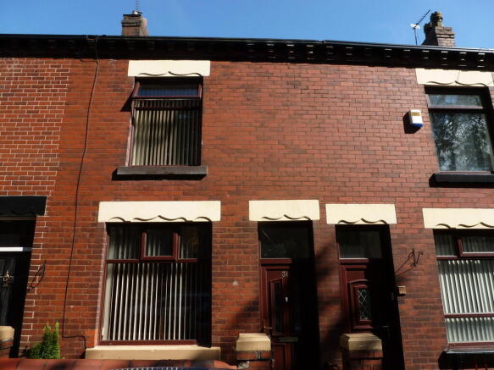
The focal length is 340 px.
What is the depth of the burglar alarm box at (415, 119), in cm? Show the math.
Edge pixels: (415, 109), (415, 127)
Actual span ≈ 32.2 cm
Span in pixels = 127 − 109 = 18 px
Depth = focal length × actual span / span in pixels = 340 × 32.2 / 18 = 608.2 cm
